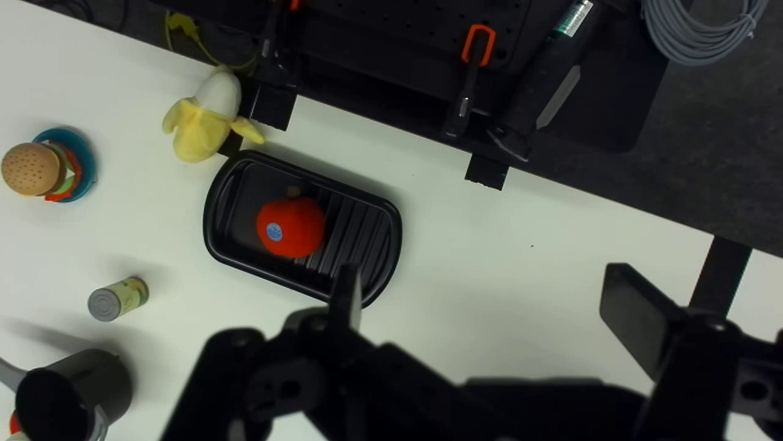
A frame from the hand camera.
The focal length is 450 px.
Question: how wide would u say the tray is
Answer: I'd say 15.2 cm.

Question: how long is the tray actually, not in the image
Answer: Looks like 25.8 cm.

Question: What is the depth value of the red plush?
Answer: 52.3 cm.

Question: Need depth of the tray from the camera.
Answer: Looks like 58.3 cm.

